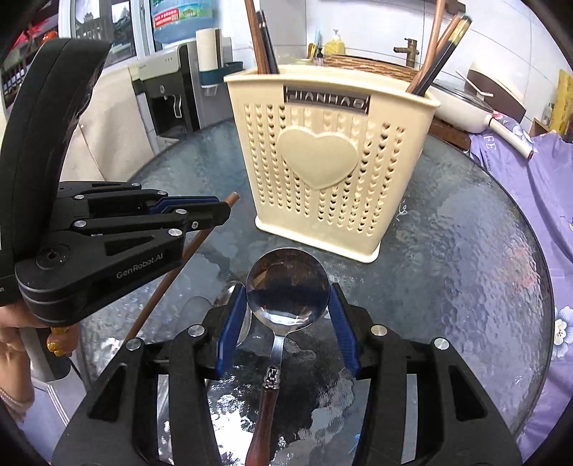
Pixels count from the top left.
Query: From the camera, how far is the point at x=454, y=287? A rough figure will do. Reply in plain English.
Result: Seen from the camera, the point at x=454, y=287 lies at a depth of 18 centimeters.
Query: Which sits closer to the camera, the point at x=282, y=188 or the point at x=140, y=270, in this frame? Reply in plain English.
Result: Between the point at x=282, y=188 and the point at x=140, y=270, the lens is nearest to the point at x=140, y=270.
Query: I want to know how far the point at x=444, y=75 is from the camera. A rough figure will do. Reply in plain English.
Result: In this image, the depth of the point at x=444, y=75 is roughly 63 centimeters.
Query: Work out how far the point at x=331, y=413 is from the camera's viewpoint. A rough figure will do. Reply in plain English.
Result: The z-distance from the camera to the point at x=331, y=413 is 12 centimeters.
Query: What distance is the point at x=362, y=204 from the camera at? A rough figure will do. Reply in plain English.
Result: As far as I can tell, the point at x=362, y=204 is 16 centimeters from the camera.
Query: Work out how far the point at x=430, y=262 is from the camera's viewpoint. A rough figure will do. Reply in plain English.
Result: The depth at the point at x=430, y=262 is 20 centimeters.
Query: In three-dimensional space, how far apart are the point at x=444, y=75 and the point at x=282, y=188? A rough figure will do. Reply in plain English.
Result: Measured in 3D, the distance from the point at x=444, y=75 to the point at x=282, y=188 is 112 centimeters.
